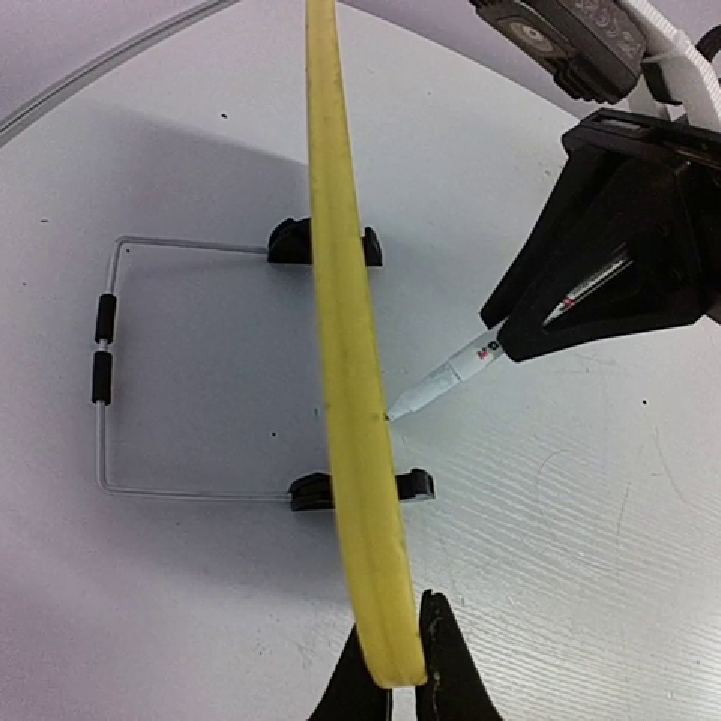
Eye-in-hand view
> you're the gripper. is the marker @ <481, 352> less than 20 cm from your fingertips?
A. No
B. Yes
B
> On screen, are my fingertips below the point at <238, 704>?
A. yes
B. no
B
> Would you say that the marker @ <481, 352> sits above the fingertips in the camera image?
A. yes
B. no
A
